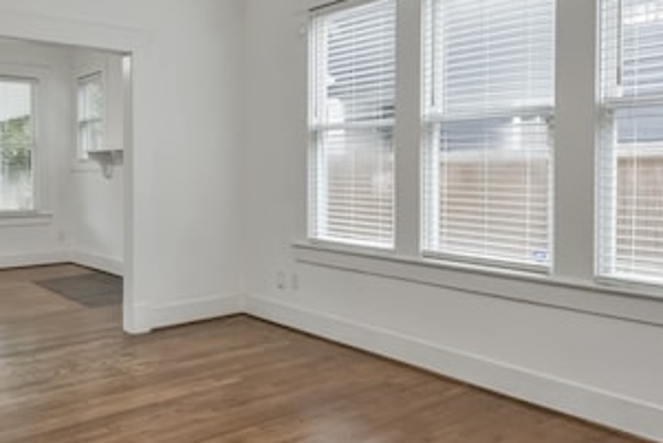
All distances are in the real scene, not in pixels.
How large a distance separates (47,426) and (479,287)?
7.81 ft

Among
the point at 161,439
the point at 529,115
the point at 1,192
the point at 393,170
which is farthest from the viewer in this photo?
the point at 1,192

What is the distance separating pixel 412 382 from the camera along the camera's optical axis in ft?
12.2

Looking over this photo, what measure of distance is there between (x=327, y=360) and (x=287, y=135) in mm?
1685

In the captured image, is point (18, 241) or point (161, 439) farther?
point (18, 241)

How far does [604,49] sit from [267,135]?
2474 mm

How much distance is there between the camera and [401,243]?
402cm

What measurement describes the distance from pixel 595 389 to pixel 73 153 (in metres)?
6.22

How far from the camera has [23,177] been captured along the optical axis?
7.05m

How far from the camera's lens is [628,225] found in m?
3.15

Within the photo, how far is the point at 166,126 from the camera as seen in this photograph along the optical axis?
4549mm

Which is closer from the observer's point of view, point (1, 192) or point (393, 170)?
point (393, 170)

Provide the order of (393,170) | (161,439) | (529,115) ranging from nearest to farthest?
(161,439), (529,115), (393,170)

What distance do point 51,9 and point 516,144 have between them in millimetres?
3010

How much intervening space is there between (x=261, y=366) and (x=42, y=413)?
52.8 inches

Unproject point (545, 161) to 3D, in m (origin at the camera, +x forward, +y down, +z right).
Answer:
(3.39, -0.32, 1.06)

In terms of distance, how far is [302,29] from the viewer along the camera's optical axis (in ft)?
14.8

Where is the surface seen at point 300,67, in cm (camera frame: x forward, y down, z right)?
(456, -115, -25)

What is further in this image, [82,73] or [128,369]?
[82,73]

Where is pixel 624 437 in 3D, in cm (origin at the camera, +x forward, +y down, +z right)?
(314, 96, 128)

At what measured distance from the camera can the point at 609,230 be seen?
126 inches

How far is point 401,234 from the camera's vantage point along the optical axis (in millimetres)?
4013

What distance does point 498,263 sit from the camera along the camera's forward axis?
361 centimetres
